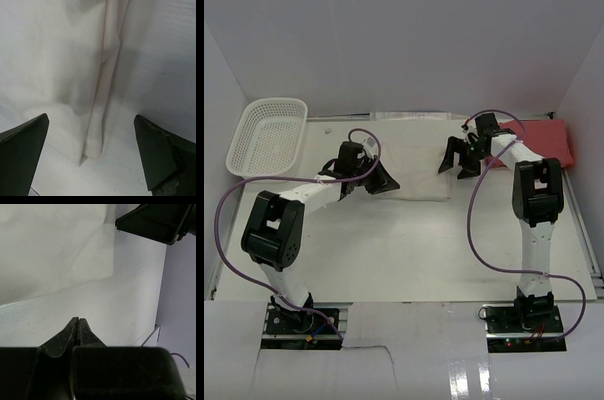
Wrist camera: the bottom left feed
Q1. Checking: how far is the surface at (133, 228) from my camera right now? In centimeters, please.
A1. Close to 23.3 cm.

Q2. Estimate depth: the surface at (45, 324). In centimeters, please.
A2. It's about 23.0 cm away.

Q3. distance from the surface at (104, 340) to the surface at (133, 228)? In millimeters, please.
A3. Around 255 mm, point to point.

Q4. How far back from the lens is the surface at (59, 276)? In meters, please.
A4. Somewhere near 0.230 m.

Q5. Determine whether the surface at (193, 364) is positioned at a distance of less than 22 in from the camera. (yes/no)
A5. No.

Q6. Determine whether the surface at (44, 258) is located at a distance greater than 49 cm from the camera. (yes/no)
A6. No.

